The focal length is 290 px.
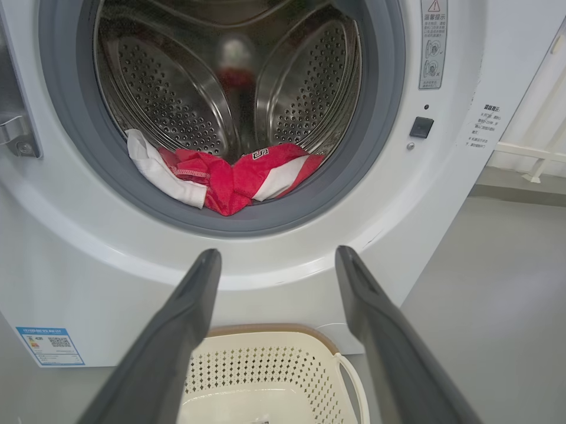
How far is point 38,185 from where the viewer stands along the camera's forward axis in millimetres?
294

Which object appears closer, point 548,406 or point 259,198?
point 259,198

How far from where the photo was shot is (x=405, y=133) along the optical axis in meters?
0.31

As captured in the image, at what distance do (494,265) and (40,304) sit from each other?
4.159 feet

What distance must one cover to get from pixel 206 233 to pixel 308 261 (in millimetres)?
141

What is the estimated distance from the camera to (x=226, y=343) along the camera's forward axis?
43.8cm

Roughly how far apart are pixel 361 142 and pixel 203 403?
46.0 cm

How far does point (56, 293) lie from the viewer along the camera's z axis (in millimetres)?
353

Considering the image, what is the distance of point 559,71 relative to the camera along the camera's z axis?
113.7 cm

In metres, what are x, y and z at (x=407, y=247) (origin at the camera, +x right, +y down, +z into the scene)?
(0.165, 0.047, 0.371)

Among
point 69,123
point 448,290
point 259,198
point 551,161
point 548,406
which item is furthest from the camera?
point 551,161

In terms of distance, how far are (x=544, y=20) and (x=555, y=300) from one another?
108.1cm

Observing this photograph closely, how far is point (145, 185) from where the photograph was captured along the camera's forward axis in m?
0.33

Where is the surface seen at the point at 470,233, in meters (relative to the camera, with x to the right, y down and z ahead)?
(0.765, 0.088, 1.132)

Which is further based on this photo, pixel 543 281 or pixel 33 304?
pixel 543 281

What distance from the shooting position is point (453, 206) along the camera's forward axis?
0.34 meters

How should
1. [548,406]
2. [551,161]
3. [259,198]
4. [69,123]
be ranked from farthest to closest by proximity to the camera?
[551,161] > [548,406] > [259,198] > [69,123]

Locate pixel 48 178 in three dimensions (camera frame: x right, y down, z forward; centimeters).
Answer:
(-24.3, -3.5, 29.5)

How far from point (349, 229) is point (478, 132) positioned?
176 mm

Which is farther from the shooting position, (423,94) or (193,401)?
(193,401)

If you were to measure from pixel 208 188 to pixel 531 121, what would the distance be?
5.057 ft

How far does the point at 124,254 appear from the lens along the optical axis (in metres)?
0.37

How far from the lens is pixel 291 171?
0.38m
